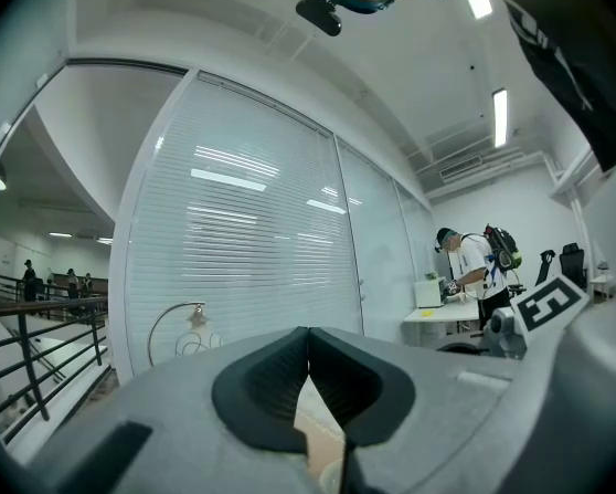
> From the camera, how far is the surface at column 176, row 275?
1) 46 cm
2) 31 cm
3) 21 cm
1
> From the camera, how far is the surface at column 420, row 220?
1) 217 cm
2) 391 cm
1
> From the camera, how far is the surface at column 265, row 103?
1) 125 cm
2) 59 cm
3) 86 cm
3
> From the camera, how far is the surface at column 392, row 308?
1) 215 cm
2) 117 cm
2
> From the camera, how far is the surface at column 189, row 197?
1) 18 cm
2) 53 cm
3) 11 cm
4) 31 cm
2
